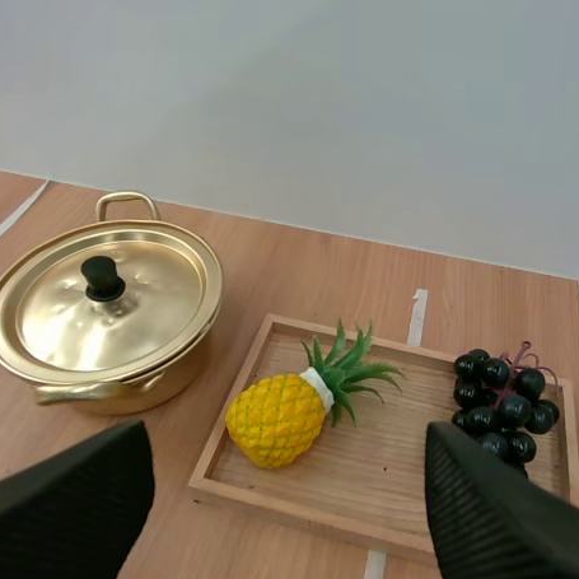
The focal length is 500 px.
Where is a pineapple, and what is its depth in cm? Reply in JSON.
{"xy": [274, 420], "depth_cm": 31.8}
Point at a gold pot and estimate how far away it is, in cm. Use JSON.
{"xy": [102, 317], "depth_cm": 35.3}
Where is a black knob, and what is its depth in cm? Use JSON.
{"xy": [104, 285], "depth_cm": 35.5}
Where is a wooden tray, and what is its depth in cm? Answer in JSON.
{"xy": [354, 490], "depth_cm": 34.7}
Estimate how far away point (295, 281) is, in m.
0.49
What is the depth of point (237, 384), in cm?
38.2
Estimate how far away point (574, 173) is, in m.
0.43
